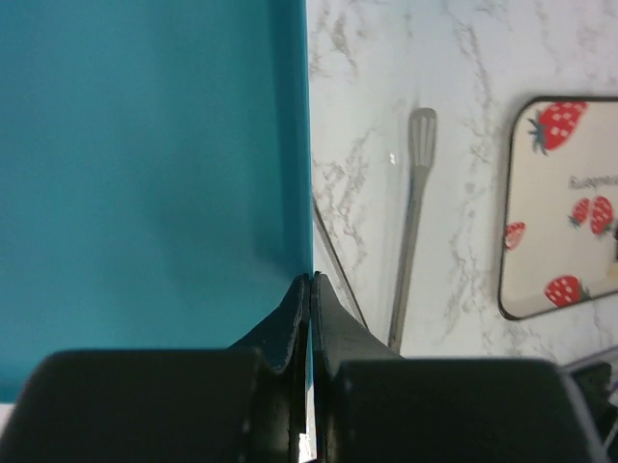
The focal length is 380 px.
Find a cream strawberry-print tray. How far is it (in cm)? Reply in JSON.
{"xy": [561, 250], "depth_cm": 49.1}
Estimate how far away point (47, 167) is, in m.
0.16
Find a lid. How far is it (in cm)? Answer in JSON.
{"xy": [155, 161], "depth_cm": 16.1}
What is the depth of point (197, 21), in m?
0.15
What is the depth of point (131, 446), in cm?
2.9
